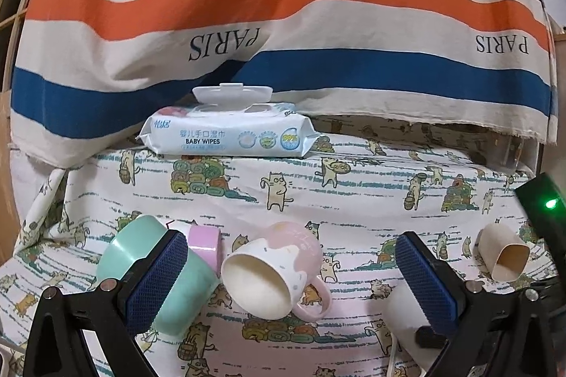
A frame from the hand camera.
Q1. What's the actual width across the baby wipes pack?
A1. 9.1 cm

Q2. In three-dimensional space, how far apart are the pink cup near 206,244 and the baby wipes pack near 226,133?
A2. 12.8 cm

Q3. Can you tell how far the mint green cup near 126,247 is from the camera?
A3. 15.9 cm

